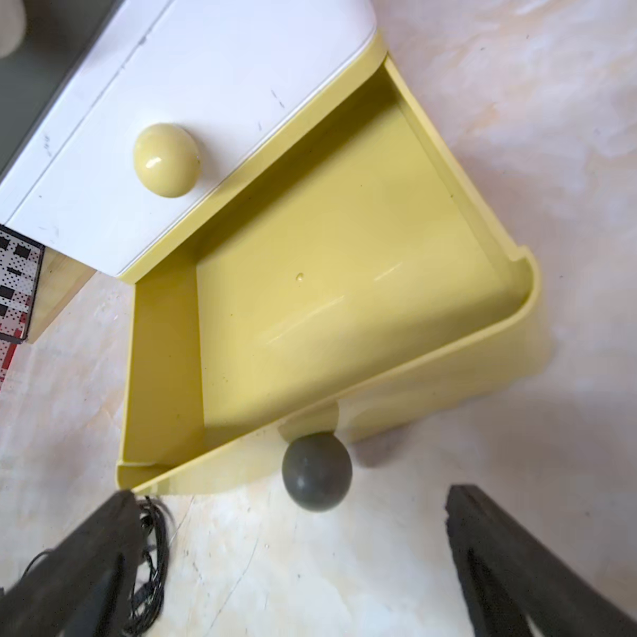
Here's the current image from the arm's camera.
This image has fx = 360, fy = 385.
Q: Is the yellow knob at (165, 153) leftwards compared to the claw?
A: yes
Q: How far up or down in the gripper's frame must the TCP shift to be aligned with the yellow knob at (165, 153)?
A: up by 7.7 cm
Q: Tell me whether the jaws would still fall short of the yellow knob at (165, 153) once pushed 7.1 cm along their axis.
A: yes
